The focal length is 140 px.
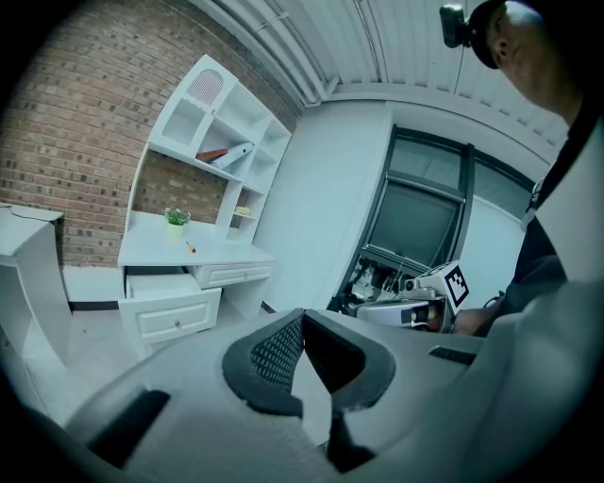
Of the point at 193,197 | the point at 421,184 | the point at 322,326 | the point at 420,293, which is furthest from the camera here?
the point at 421,184

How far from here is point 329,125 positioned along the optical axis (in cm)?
138.3

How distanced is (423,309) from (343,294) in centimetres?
129.5

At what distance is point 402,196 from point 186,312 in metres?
1.883

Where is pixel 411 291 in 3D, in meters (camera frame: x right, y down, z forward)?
(0.185, 0.091, 0.200)

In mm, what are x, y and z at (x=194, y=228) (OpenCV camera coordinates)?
(-913, -84, 1040)

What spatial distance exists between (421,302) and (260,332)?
209 mm

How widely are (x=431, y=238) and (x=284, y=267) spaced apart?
1.562 m

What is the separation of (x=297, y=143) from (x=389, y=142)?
3.591 feet

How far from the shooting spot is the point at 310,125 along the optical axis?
1505 mm

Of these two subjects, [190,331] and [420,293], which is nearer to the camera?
[420,293]

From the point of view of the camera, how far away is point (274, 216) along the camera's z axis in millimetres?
1566

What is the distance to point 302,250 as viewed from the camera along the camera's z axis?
1389mm

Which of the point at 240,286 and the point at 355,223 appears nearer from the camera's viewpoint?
the point at 355,223

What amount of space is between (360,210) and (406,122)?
53.09 inches

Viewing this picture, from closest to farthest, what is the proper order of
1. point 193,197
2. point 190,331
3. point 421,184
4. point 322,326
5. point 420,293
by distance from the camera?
point 322,326, point 420,293, point 190,331, point 193,197, point 421,184

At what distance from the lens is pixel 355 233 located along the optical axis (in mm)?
1192

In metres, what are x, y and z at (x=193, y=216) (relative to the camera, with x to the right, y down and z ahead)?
(-0.957, -0.196, 1.071)

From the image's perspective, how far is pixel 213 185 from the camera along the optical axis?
1126mm

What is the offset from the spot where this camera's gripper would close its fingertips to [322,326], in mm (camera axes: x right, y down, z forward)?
(4, -1, -34)

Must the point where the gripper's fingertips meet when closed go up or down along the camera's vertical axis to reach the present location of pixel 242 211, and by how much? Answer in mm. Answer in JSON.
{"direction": "up", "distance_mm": 287}

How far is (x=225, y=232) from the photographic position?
1094 mm

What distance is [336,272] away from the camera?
4.054 ft

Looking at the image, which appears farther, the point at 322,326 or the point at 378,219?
the point at 378,219

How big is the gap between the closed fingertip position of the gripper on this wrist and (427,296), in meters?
0.185

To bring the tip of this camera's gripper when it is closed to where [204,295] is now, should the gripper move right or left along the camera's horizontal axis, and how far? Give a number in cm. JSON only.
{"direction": "left", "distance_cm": 39.6}

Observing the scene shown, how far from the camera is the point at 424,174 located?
1.241 meters
